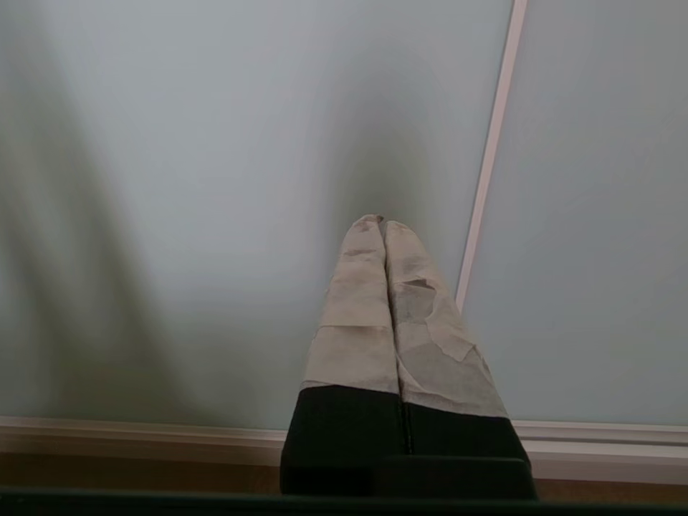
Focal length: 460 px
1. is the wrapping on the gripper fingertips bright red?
No, it's pale beige.
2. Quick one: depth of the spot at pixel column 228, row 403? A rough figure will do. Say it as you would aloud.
thirty inches
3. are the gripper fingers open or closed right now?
They're closed, or very nearly, with the tips together.
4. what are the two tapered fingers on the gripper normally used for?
They're for gripping and holding objects.
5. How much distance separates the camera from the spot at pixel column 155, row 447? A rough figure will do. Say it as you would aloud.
thirty-two inches
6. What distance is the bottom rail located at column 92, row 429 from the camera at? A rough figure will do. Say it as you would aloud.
thirty-one inches
